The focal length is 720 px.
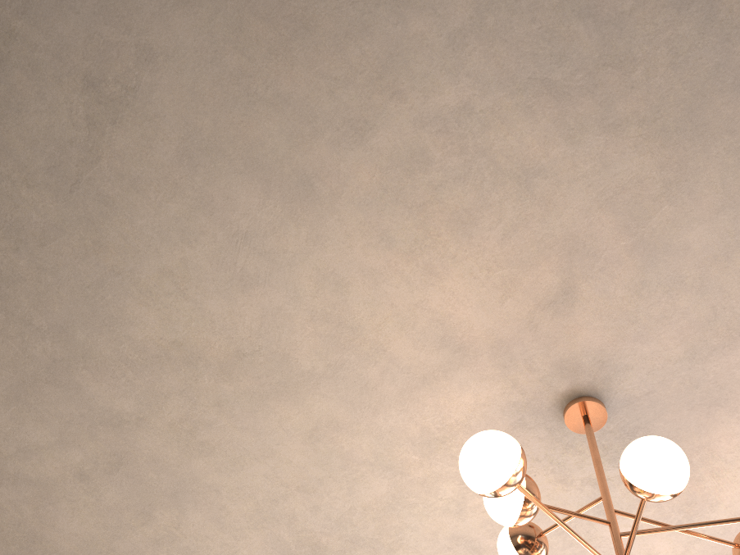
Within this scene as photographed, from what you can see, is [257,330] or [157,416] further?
[157,416]

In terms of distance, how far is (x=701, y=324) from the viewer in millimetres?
2736

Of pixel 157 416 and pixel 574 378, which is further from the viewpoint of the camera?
pixel 157 416

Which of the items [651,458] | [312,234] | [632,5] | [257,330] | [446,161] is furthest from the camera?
[257,330]

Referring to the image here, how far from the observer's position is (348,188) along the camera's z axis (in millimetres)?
2632

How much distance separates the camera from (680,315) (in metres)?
2.73

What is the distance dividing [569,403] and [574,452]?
264 mm

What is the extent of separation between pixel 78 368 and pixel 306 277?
3.74 ft

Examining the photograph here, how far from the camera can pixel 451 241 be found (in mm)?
2685

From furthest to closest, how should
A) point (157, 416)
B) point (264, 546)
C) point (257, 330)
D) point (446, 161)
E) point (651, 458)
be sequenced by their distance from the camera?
point (264, 546) → point (157, 416) → point (257, 330) → point (446, 161) → point (651, 458)

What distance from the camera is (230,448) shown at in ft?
10.6

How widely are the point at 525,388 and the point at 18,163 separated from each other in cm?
214

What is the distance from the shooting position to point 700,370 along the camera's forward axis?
2.82m

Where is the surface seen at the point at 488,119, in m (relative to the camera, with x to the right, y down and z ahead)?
(0.39, -0.53, 2.48)

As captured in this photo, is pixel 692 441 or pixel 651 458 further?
pixel 692 441

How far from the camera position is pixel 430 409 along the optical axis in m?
3.03

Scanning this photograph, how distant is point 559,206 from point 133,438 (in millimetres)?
2126

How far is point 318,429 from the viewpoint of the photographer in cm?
314

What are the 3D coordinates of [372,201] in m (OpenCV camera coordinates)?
(0.01, -0.27, 2.65)

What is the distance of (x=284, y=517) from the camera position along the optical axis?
341cm

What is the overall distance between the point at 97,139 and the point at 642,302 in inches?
82.2

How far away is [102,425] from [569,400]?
207 cm

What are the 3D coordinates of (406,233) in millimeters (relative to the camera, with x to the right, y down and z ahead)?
(135, -161, 2687)
